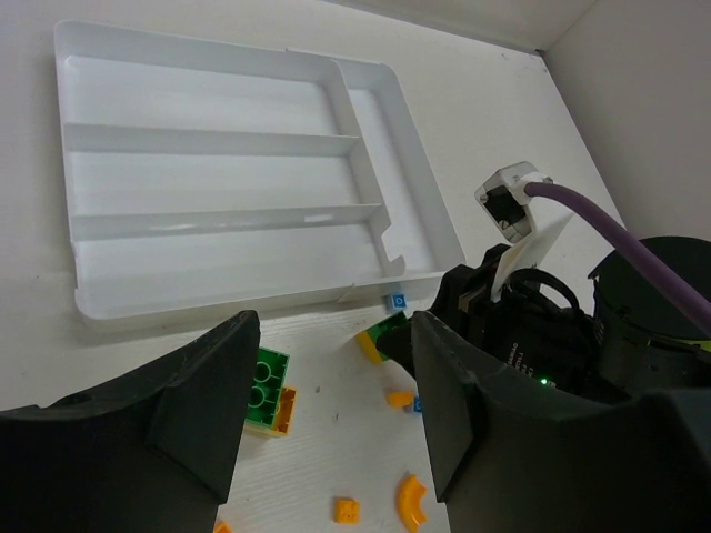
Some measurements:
Query: If the green brick seen at (x=272, y=363) were packed so it is in the same image column as the orange curved lego seen at (x=411, y=493), would that mean pushing it right? Answer in JSON.
Result: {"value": "yes"}
Query: If you swept your eyes down from the top edge of the picture, which of the green brick seen at (x=272, y=363) or the orange curved lego seen at (x=411, y=493) would you come to first? Answer in JSON.
Result: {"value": "the green brick"}
Query: If the wrist camera were aimed at the orange curved lego seen at (x=411, y=493), which way should it pan to aim at the green brick seen at (x=272, y=363), right or left? Answer in JSON.
Result: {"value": "left"}
Query: Reading the picture downward from its upper edge, which comes last, the orange curved lego seen at (x=411, y=493) or the green brick seen at (x=272, y=363)? Answer in JSON.
Result: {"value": "the orange curved lego"}
